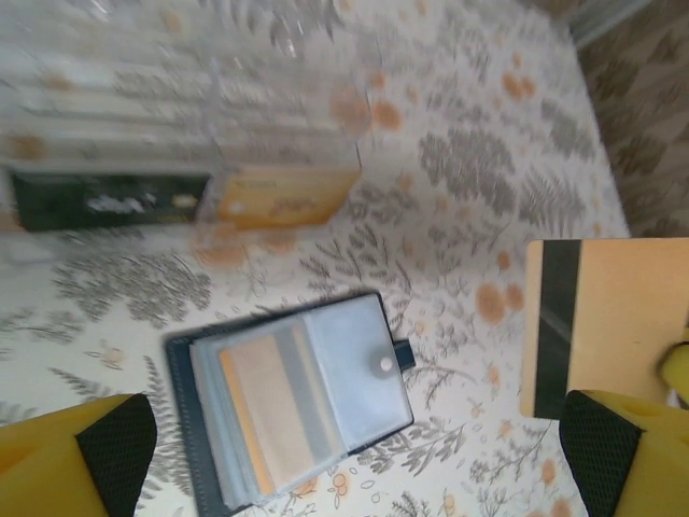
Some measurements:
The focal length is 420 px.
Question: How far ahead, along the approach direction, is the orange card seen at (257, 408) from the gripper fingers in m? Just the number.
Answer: 0.112

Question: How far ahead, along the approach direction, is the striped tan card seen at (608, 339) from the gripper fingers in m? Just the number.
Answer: 0.059

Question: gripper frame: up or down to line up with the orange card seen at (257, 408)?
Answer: down

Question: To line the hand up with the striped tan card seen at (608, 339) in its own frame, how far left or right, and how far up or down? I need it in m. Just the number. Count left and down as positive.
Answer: [-0.096, 0.024]

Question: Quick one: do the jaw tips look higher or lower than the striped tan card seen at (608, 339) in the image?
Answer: lower

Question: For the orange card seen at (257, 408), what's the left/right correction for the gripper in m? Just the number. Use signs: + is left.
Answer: 0.055

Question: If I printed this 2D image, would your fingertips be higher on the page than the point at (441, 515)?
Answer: yes

